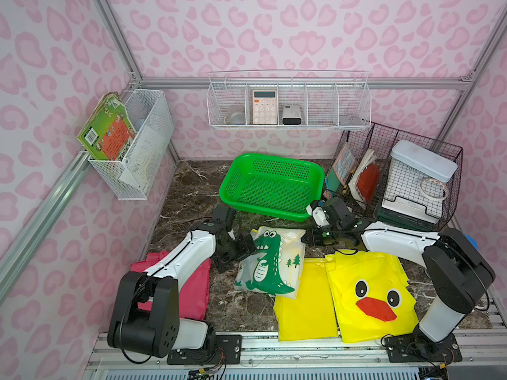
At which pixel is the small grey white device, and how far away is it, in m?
(291, 115), 0.927 m
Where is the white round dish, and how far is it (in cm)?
(237, 118), 94.5 cm
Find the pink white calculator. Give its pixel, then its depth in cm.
(265, 103), 95.4 cm
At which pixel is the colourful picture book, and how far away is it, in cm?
(344, 164), 110.5 cm
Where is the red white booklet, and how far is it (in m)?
(363, 185), 1.033 m
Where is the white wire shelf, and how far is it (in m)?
(251, 99), 0.950 m
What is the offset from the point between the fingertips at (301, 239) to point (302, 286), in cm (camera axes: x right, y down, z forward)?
0.2, 13.8, -5.0
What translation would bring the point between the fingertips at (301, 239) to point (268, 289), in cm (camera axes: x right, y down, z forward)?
-10.5, 13.9, -6.9
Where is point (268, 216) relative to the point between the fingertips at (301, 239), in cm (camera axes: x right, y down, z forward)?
-12.1, -5.7, 14.0
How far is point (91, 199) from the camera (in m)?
0.765
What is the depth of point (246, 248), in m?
0.793
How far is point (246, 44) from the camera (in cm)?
89.9
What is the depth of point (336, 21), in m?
0.842
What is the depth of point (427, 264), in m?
0.487
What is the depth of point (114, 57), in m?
0.858
